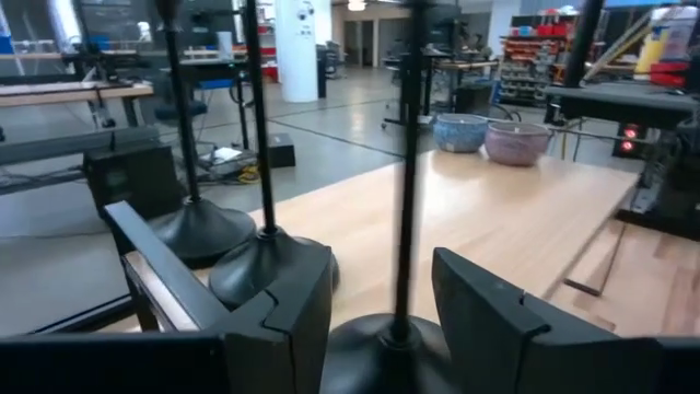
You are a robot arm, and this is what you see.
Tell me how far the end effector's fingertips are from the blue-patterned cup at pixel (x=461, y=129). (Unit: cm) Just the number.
32.6
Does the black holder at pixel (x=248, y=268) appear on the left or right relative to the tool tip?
left
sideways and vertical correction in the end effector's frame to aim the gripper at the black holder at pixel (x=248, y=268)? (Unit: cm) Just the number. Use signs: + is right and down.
[-6.2, 3.6]
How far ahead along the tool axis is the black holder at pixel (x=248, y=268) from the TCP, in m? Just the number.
0.057
